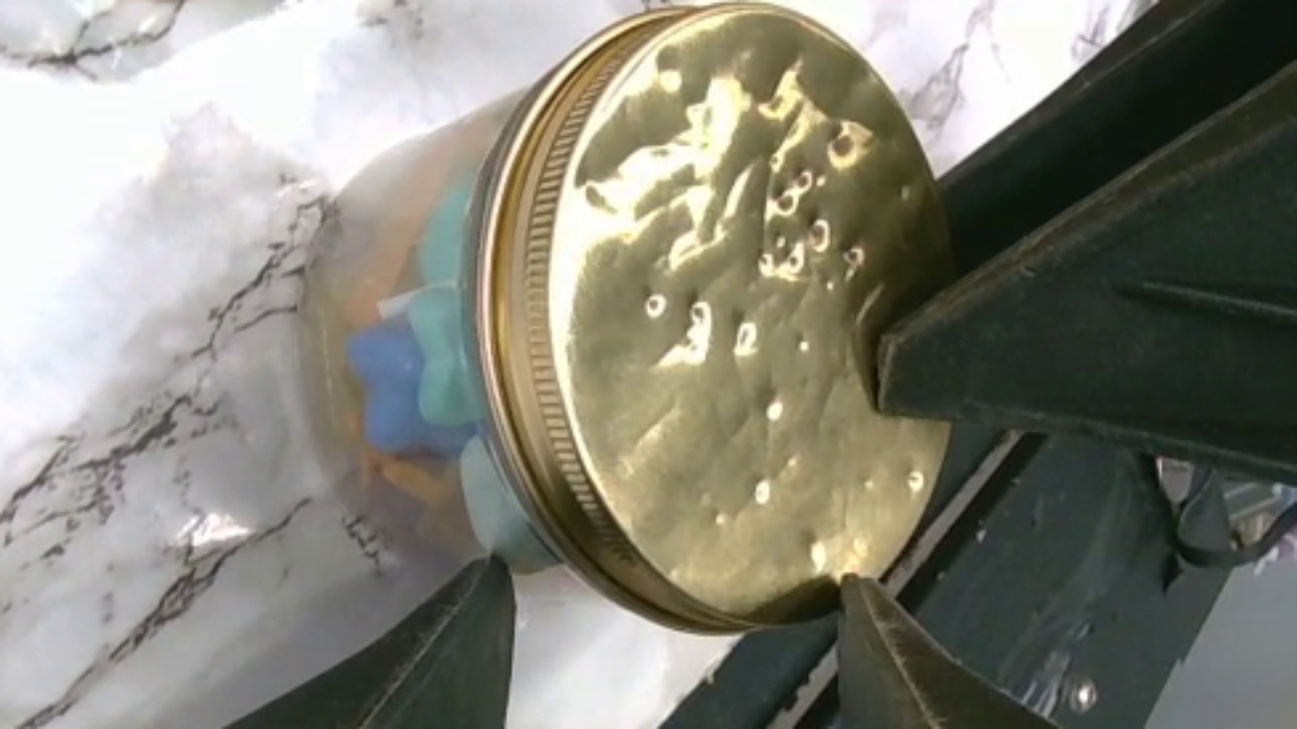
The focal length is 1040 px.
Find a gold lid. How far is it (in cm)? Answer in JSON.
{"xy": [709, 210], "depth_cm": 12.7}
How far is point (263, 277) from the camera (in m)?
0.154
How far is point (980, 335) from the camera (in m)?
0.145
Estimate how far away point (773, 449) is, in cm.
13.7
